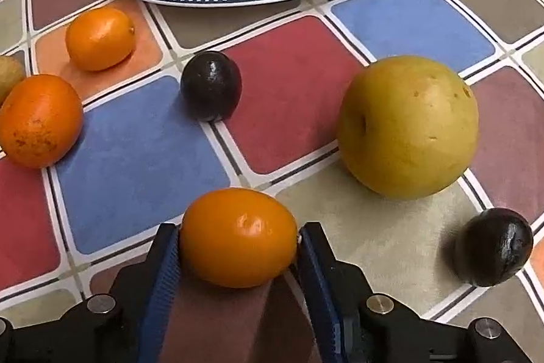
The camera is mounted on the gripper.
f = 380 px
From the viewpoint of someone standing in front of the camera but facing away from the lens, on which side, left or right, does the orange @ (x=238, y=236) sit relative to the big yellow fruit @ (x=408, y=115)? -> left
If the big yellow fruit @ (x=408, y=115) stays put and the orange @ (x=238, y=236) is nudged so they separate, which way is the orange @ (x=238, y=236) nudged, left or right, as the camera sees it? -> left
